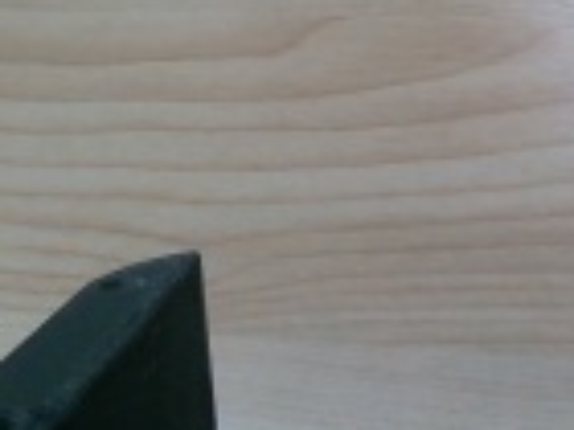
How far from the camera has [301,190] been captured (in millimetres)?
180

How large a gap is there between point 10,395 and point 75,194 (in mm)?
123

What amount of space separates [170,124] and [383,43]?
0.164 ft

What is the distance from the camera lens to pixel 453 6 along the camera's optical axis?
0.674ft

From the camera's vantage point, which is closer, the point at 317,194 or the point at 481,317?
the point at 481,317

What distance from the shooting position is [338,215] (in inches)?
6.83

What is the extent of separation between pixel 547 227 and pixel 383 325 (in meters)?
0.04

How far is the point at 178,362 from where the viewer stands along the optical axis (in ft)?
0.29

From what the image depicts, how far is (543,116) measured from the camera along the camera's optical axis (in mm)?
178

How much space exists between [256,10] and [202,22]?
0.01 meters

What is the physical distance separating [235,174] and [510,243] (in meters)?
0.06

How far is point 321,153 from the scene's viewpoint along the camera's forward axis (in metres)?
0.18

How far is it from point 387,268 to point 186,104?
6.5cm

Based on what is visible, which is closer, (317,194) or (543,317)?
(543,317)

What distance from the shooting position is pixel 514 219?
0.16 m

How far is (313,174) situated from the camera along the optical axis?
18.1 cm

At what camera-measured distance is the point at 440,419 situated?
0.14 meters

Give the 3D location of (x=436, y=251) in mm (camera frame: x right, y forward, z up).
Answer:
(28, 163, -7)

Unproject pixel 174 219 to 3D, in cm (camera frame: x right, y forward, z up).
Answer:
(-2.1, 18.2, -0.1)

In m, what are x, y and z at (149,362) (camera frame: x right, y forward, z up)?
(-0.012, 0.084, -0.013)
